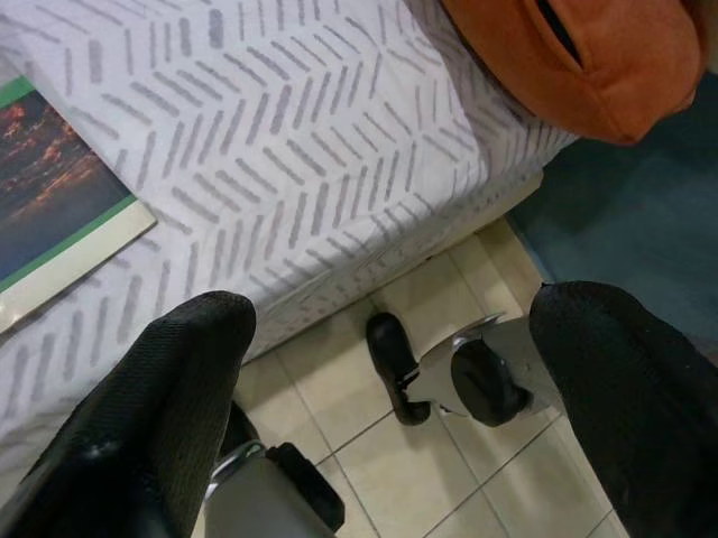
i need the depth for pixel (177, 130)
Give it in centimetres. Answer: The depth is 28.9 cm.
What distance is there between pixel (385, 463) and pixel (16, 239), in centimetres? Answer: My estimate is 63.0 cm.
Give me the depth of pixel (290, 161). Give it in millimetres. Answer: It's roughly 310 mm from the lens.
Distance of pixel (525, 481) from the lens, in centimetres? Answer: That's 79.8 cm.
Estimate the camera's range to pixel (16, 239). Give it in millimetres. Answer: 245 mm.
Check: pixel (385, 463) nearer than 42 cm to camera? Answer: no
